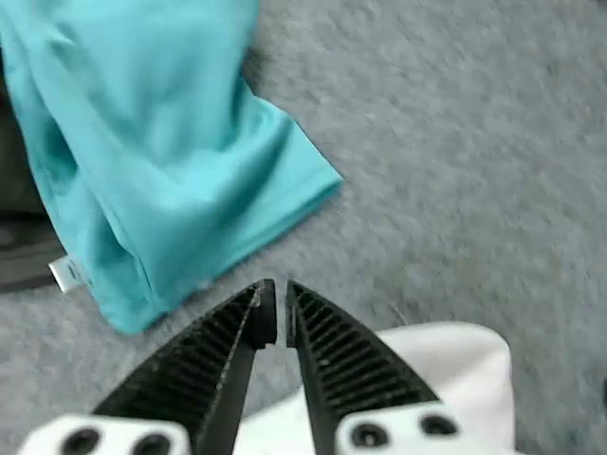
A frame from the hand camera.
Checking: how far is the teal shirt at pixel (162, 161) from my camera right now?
Its depth is about 22 centimeters.

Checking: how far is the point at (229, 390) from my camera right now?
Its depth is about 9 centimeters.

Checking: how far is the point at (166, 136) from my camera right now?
Its depth is about 22 centimeters.

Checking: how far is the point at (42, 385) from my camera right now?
Its depth is about 22 centimeters.

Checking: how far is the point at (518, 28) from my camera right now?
Its depth is about 29 centimeters.

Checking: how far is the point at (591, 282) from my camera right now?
Its depth is about 25 centimeters.

